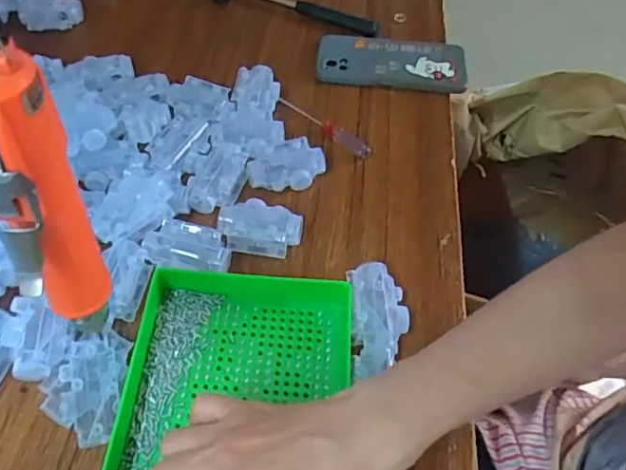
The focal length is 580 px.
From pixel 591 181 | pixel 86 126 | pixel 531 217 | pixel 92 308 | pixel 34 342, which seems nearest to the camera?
pixel 92 308

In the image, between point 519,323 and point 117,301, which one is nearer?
point 519,323

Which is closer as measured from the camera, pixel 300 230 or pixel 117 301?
pixel 117 301

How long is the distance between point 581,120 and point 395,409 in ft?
1.799

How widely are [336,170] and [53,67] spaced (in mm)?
306

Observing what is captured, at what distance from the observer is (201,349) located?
0.427 metres

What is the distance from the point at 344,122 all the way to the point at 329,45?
89 mm

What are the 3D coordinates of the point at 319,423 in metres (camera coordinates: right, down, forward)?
(0.003, 0.098, 0.319)

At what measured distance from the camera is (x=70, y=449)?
392 mm

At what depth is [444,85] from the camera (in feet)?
2.016

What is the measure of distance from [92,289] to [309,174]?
0.254 metres

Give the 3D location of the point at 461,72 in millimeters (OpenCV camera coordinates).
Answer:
(158, -175, 617)

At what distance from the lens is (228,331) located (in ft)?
1.437

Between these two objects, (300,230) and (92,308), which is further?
(300,230)

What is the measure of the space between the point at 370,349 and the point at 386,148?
22.3 cm

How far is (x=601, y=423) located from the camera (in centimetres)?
50.8

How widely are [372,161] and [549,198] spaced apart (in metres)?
0.725

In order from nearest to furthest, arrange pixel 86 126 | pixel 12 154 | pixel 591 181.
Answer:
pixel 12 154, pixel 86 126, pixel 591 181

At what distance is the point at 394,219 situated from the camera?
0.514m

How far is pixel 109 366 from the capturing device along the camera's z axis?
1.361 feet

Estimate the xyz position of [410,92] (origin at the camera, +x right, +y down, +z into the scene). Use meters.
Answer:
(0.104, -0.153, 0.617)

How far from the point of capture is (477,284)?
130.3cm

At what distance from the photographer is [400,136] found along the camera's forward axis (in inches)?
22.89
